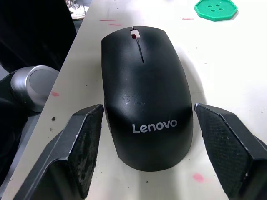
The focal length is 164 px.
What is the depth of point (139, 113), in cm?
9.8
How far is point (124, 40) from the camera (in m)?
0.132
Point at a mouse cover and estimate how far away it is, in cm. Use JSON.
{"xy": [146, 94], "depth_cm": 10.2}
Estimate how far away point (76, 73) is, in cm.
16.3
